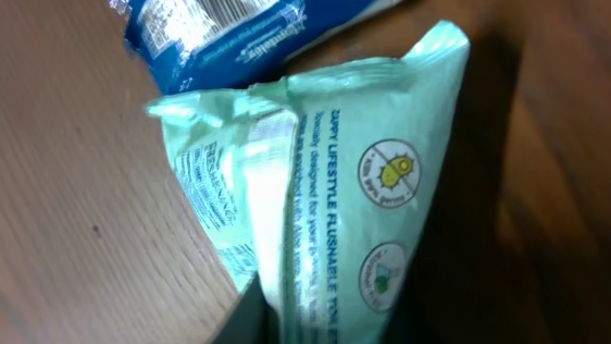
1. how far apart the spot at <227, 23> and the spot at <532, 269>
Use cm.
10.0
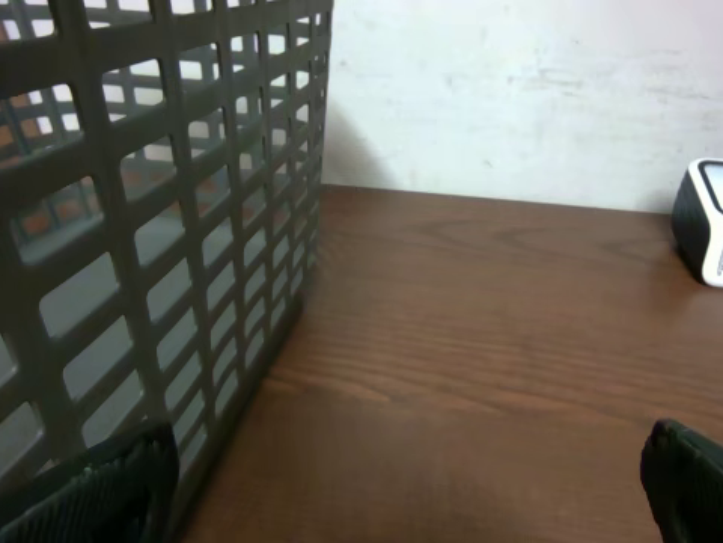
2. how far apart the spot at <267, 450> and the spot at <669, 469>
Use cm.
25.5
